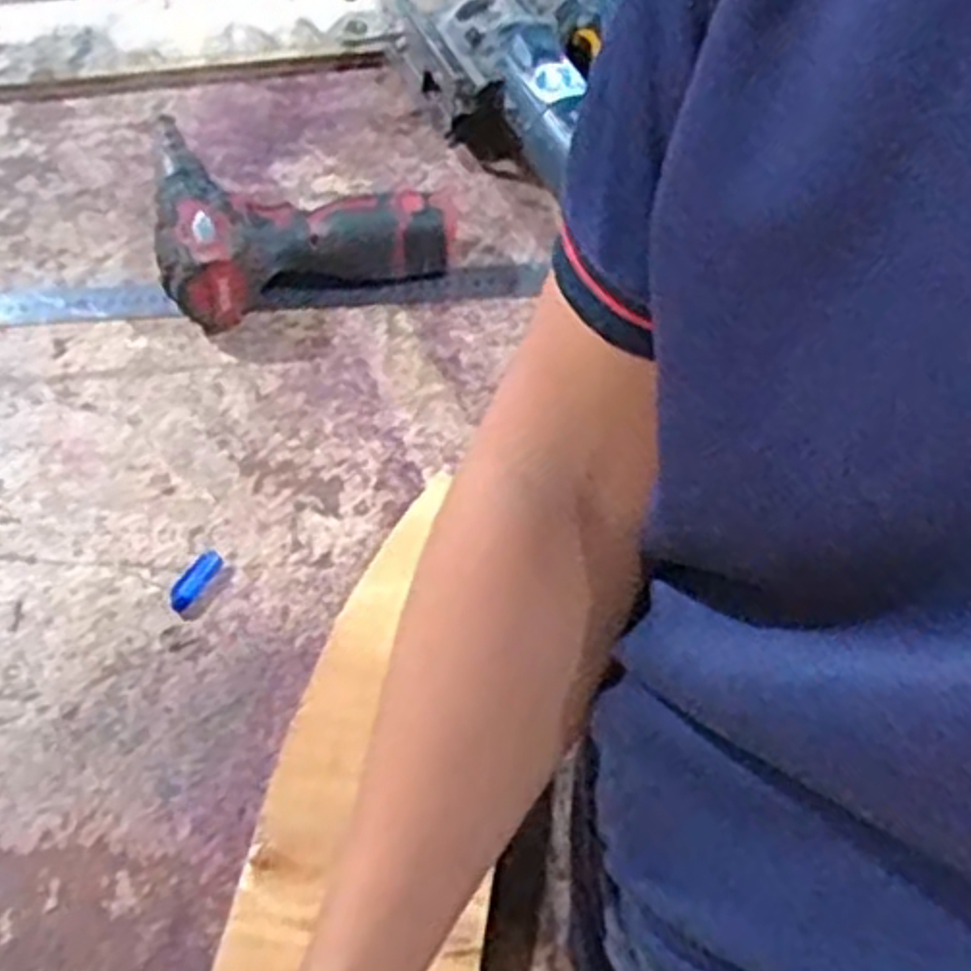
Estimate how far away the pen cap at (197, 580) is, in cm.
67.0
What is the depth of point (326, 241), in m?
0.78
